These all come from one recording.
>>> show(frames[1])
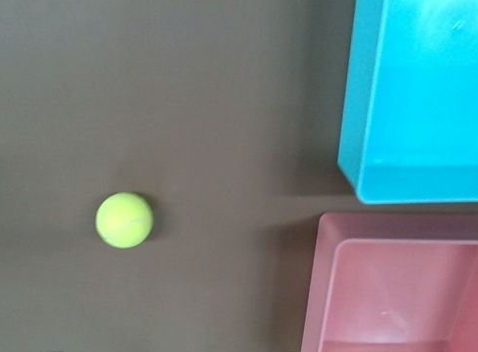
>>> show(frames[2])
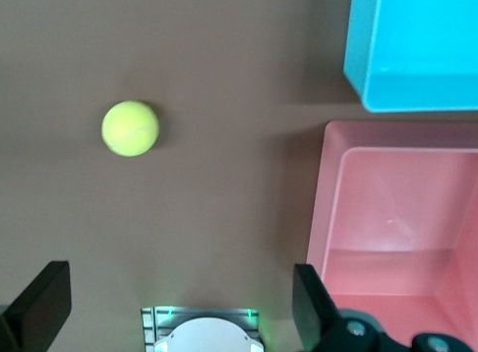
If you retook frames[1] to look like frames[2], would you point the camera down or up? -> down
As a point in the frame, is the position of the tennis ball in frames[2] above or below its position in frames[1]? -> above
